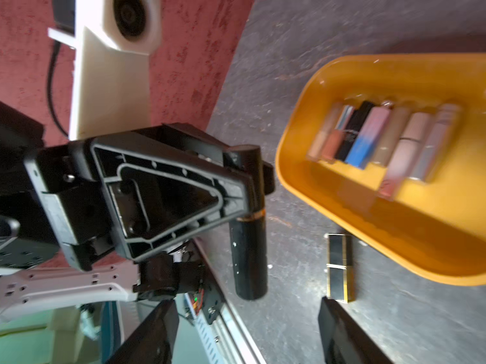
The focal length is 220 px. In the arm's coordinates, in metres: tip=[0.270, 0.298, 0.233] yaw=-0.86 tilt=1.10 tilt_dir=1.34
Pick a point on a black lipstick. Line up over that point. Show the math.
Black lipstick: at (248, 255)
Where the gripper would land: (404, 291)
Gap right in the picture ≈ -0.007 m
Gap up in the picture ≈ 0.024 m
Picture right, in the arm's axes = (cos(yaw), sin(yaw)) = (cos(-0.86), sin(-0.86)) = (0.652, -0.758)
Picture up, in the arm's axes = (-sin(yaw), cos(yaw)) = (0.758, 0.652)
Move = gap right × picture right + gap up × picture up = -0.007 × (0.652, -0.758) + 0.024 × (0.758, 0.652) = (0.014, 0.021) m
New position = tip + move = (0.270, 0.298) + (0.014, 0.021) = (0.284, 0.319) m
Length of the move = √(0.014² + 0.021²) = 0.025 m
Lined up to begin with (within 0.02 m)? 0.025 ≥ 0.02, so no
